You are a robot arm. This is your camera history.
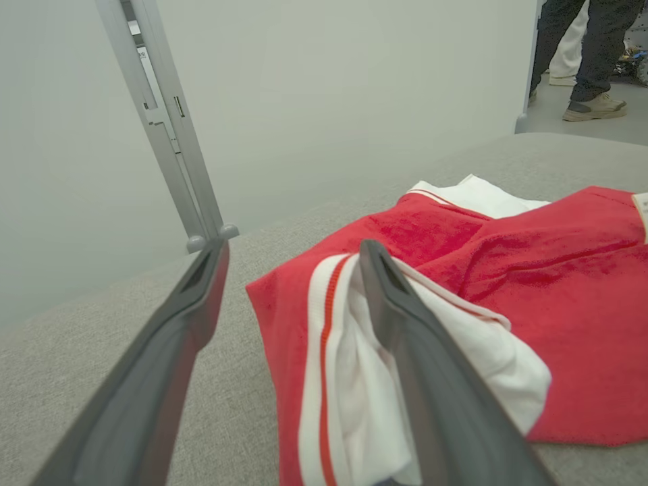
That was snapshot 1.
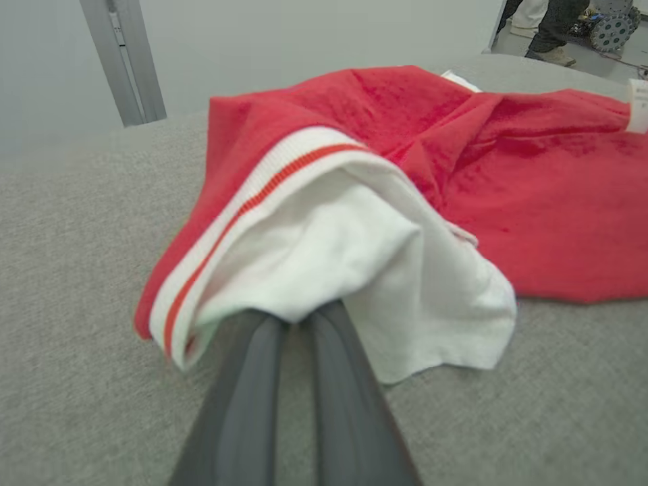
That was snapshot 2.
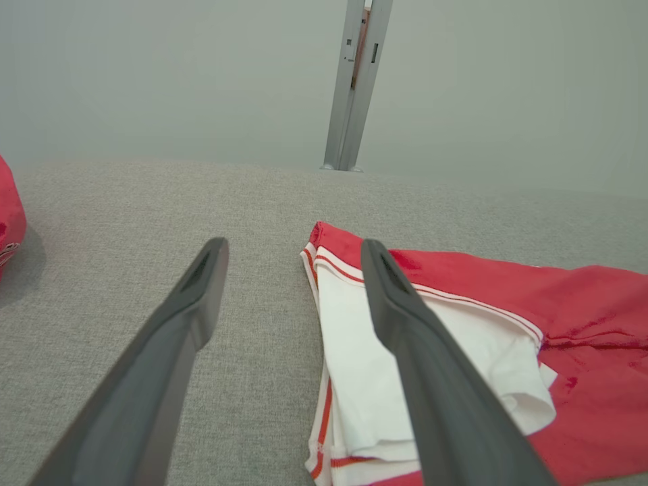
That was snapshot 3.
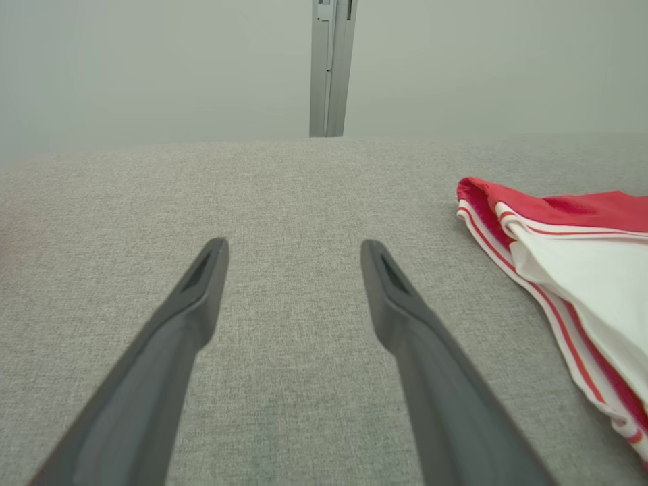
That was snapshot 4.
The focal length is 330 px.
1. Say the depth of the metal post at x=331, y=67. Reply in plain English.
About 65.6 cm from the camera.
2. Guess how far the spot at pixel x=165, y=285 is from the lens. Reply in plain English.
Around 20.4 cm.
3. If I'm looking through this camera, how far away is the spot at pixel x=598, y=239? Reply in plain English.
Looks like 23.7 cm.
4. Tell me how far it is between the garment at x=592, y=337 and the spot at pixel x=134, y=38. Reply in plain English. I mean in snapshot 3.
Estimated: 79.0 cm.
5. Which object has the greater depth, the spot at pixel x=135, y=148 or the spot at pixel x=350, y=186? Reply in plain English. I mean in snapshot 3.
The spot at pixel x=135, y=148, by depth.
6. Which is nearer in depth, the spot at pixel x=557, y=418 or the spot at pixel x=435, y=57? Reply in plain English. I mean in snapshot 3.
Closer: the spot at pixel x=557, y=418
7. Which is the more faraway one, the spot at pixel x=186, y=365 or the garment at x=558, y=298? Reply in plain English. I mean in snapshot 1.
Probably the garment at x=558, y=298.
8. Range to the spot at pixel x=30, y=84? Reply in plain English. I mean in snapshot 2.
About 42.1 cm.
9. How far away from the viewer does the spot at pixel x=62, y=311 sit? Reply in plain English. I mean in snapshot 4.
About 18.4 cm.
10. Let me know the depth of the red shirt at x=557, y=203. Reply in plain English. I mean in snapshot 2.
Looks like 18.0 cm.
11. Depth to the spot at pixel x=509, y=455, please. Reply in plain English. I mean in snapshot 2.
About 11.6 cm from the camera.
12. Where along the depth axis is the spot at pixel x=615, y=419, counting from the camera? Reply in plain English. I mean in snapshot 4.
About 16.2 cm.
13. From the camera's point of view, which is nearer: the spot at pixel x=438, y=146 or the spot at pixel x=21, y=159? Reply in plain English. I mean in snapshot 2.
The spot at pixel x=438, y=146, by the look of it.
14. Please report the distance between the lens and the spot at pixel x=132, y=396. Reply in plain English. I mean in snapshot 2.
Estimated at 11.1 cm.
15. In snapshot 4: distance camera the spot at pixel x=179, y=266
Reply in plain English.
Looks like 21.7 cm.
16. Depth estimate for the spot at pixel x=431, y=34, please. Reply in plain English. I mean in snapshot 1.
I'd estimate 75.5 cm.
